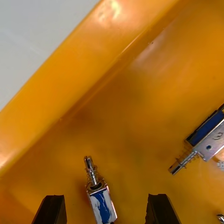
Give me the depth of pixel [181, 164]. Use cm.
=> 12.2 centimetres
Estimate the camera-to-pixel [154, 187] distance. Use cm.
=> 13.9 centimetres
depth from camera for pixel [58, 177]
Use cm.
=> 13.9 centimetres
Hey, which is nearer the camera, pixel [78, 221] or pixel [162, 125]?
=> Pixel [162, 125]
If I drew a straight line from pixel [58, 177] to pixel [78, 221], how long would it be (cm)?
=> 4.3 centimetres
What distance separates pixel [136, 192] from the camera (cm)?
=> 14.0 centimetres
